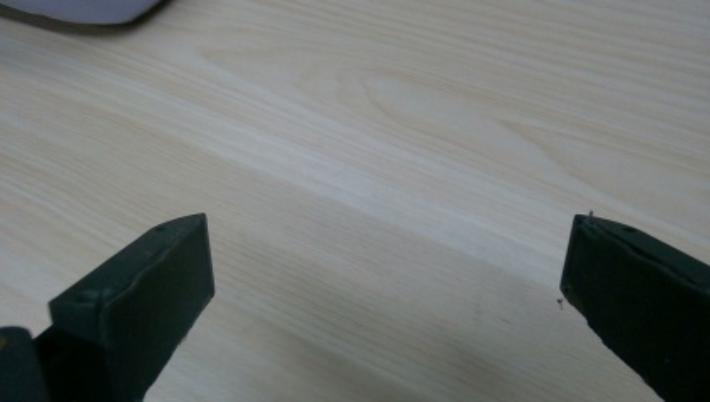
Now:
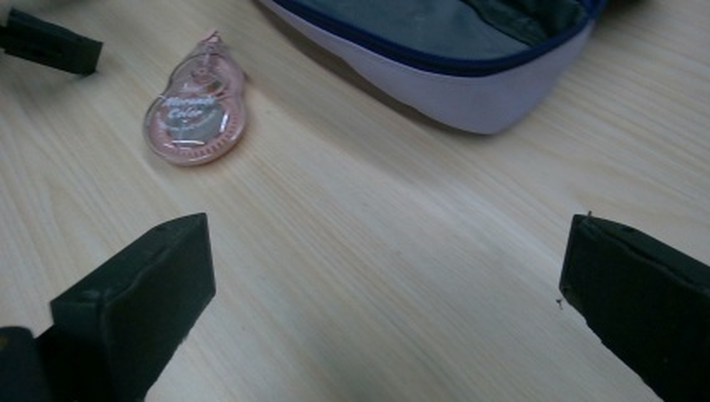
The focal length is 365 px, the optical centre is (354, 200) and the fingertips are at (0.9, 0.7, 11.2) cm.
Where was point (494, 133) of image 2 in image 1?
[129, 22]
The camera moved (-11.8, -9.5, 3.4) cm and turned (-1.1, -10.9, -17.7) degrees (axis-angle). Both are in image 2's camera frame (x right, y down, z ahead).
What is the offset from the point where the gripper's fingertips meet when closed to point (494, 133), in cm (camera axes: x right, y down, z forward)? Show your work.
Match in image 1: (129, 22)
Lens distortion: small
Corrected for the turn = (129, 22) rotated by (1.1, 10.9, 17.7) degrees = (272, -19)
Disparity in x = 272 - 494 = -222 px
Pixels from centre = 272 - 354 = -82 px
Depth = (focal length · move right - pixels from centre · move ahead) / disparity = (365 · (-11.8) - (-82) · 3.4) / (-222) = (-4307 - (-278.8)) / (-222) = -4028.2 / (-222) = 18.1 cm
Right of the camera = (x - centre x) · depth / focal length = (494 - 354) · 18.1 / 365 = 6.9 cm
Down from the camera = (y - centre y) · depth / focal length = (133 - 200) · 18.1 / 365 = -3.3 cm
From the fingertips = (right, down, depth) - fingertips = (6.9, -3.3, 18.1) - (0.9, 0.7, 11.2) = (6.0, -4.0, 6.9) cm
Would closing now pinch that exact spot? no
